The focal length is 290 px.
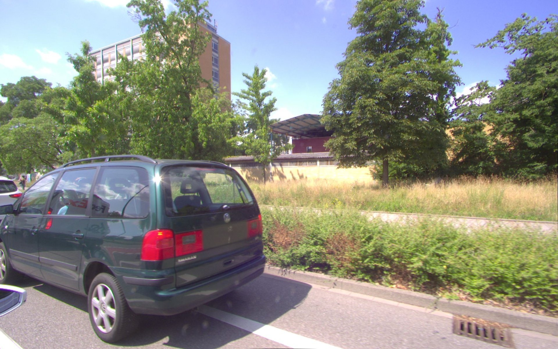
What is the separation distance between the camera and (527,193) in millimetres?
9813

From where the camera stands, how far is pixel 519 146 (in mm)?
18811

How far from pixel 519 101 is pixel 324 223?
64.7 feet

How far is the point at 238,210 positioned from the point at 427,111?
14681 mm

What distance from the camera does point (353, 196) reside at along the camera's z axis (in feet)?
39.2

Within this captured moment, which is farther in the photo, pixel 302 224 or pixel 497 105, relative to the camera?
pixel 497 105

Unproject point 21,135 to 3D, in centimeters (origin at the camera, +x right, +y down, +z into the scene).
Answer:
(-2412, -395, 2666)

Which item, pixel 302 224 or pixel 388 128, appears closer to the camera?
pixel 302 224

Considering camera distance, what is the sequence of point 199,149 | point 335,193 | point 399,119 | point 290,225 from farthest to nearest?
1. point 199,149
2. point 399,119
3. point 335,193
4. point 290,225

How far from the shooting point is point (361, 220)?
15.6ft

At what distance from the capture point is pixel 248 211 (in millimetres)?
3355

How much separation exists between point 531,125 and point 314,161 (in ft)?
52.4

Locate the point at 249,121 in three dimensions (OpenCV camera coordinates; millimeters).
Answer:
(-2003, -3747, 19057)

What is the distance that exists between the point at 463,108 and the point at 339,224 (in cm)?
1818

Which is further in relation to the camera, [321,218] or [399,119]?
[399,119]

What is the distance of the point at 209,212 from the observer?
3.93m

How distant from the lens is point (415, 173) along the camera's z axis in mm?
21538

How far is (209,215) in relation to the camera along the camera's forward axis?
3.61 m

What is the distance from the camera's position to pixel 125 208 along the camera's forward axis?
3.19 m

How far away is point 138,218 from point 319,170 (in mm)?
25013

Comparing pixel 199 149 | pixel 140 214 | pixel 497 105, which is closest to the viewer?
pixel 140 214

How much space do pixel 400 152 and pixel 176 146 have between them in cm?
1518

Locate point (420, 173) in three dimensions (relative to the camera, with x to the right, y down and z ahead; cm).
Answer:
(1017, -45, 2064)
